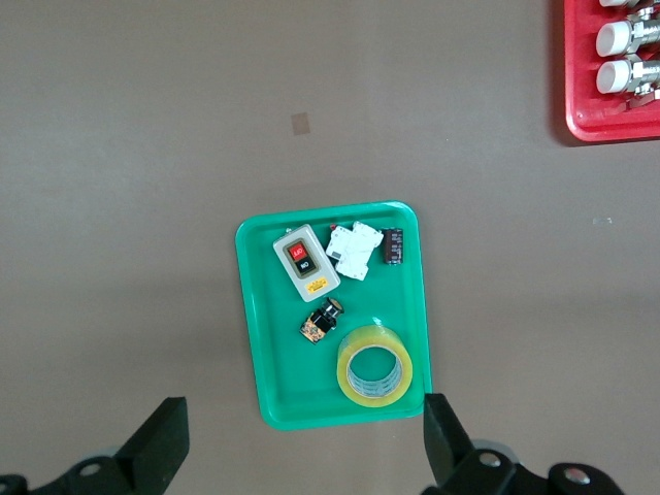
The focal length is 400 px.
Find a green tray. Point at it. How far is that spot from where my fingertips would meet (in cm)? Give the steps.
Where the fingertips would meet: at (308, 403), depth ≈ 16.4 cm
Green tray: at (299, 391), depth ≈ 63.5 cm
Forward = object depth − fingertip depth = 63.5 − 16.4 = 47.1 cm
Right of the fingertips ≈ -4.3 cm
Down from the fingertips ≈ 16.0 cm
Total distance = √(forward² + right² + down²) = √(47.1² + (-4.3)² + 16.0²) = 49.9 cm
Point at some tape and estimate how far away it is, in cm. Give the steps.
Position in the image: (382, 392)
Opposite edges: (374, 325), (374, 406)
Span in pixels = 406 − 325 = 81 px
Actual span ≈ 11.8 cm
Depth = focal length × actual span ÷ span in pixels = 400 × 11.8 ÷ 81 = 58.3 cm
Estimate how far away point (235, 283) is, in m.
0.610
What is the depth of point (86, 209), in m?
0.594
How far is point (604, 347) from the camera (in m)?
0.626
